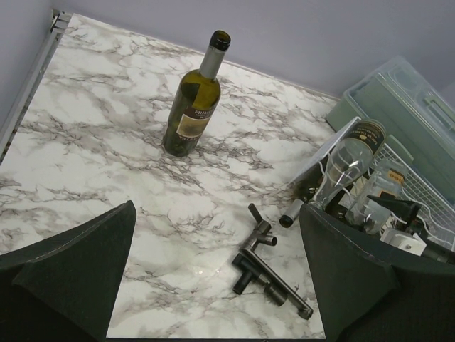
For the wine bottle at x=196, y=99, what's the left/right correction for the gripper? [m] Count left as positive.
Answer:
0.049
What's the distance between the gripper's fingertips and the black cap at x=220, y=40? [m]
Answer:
0.320
